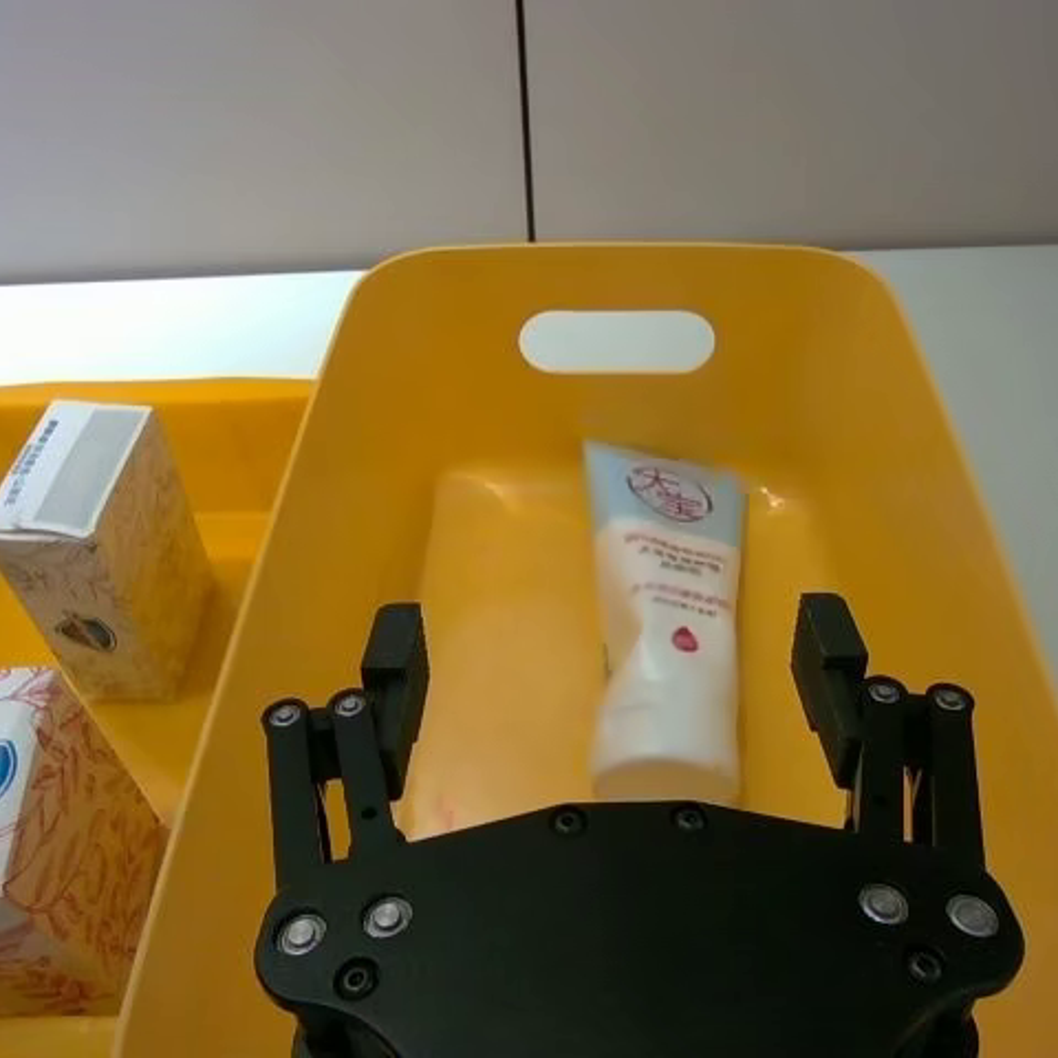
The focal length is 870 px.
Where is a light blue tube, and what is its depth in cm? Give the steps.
Pixel: (666, 618)
Endpoints: (605, 623), (737, 623)
Apparent size = 737 - 605 = 132 px
Real size ~ 5.2 cm
Distance = focal length * real size / apparent size = 870 * 5.2 / 132 = 34.3 cm
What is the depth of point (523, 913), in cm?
10.7
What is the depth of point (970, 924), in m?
0.104
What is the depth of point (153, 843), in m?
0.278
